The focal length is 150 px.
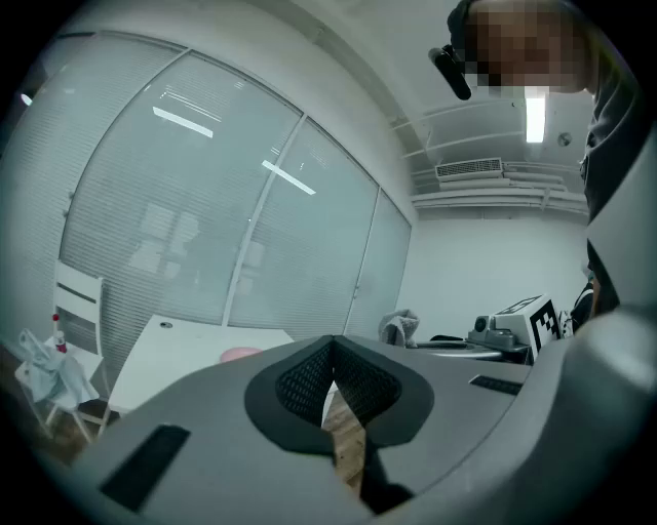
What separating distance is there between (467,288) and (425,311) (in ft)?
2.13

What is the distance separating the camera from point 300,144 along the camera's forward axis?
98.9cm

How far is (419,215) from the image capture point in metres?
2.38

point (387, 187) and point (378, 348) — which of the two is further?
point (387, 187)

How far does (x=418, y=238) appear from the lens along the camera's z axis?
2284 mm

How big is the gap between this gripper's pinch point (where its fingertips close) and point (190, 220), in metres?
0.93

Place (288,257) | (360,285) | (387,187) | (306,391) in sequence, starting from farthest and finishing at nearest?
(387,187) → (360,285) → (288,257) → (306,391)

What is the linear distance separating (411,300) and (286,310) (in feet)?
5.96

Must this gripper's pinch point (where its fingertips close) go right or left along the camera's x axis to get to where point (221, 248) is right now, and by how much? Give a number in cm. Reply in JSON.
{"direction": "left", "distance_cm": 60.5}

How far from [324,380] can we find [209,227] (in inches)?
36.24

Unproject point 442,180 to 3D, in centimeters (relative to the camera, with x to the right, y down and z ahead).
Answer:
(161.3, -115.9, 177.1)

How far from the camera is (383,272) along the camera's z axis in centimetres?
184.2

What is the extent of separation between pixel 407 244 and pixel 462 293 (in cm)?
106.5

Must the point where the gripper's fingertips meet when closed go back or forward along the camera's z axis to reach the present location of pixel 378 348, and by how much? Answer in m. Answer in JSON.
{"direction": "back", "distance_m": 0.024}

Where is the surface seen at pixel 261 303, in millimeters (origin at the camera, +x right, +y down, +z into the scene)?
(-439, 264, 930)

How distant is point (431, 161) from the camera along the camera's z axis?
77.80 inches

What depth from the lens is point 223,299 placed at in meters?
0.78

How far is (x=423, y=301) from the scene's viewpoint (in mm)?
1958

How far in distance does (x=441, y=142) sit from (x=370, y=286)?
2300mm

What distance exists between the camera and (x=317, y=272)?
1.20m

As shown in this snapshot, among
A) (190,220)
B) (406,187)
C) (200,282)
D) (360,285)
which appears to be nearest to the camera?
(190,220)

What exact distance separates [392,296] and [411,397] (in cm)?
224.2

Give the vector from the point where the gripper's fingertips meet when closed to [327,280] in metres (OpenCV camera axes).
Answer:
(-0.022, 0.101, 1.168)

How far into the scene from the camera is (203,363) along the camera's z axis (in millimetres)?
415

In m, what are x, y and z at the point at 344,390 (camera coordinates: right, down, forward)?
(0.010, 0.087, 0.087)

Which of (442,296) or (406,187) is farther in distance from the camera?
(406,187)

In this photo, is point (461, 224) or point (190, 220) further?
point (461, 224)
